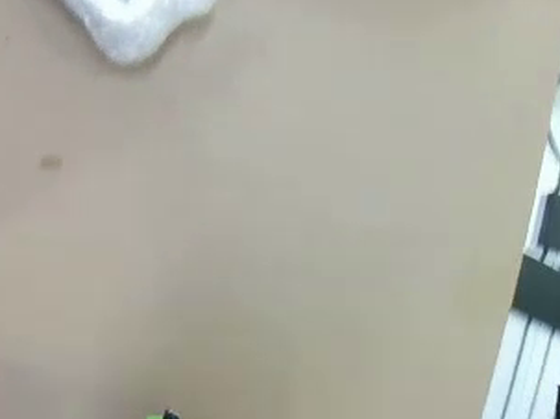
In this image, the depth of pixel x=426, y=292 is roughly 49 centimeters.
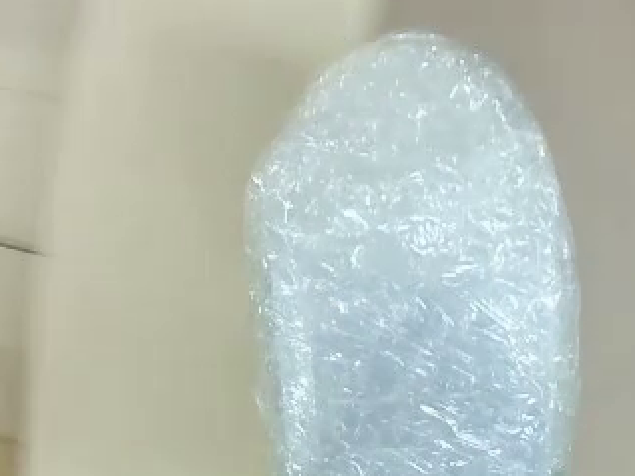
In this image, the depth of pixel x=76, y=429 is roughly 31 centimeters.
